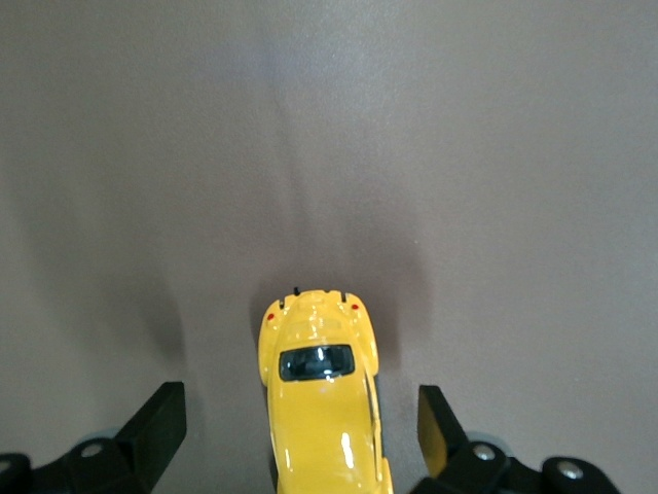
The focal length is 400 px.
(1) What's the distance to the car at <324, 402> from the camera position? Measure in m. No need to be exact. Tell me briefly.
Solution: Approximately 0.14 metres.
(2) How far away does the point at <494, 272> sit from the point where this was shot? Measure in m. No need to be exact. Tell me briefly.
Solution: Looks like 0.17 metres.
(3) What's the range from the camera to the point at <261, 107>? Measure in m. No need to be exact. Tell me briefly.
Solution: 0.16 metres, roughly.
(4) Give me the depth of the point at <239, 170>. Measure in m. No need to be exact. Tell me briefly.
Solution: It's 0.17 metres away.
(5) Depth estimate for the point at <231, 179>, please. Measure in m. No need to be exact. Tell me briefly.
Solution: I'd say 0.17 metres.
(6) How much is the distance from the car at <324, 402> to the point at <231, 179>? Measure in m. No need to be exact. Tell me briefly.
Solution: Roughly 0.10 metres.
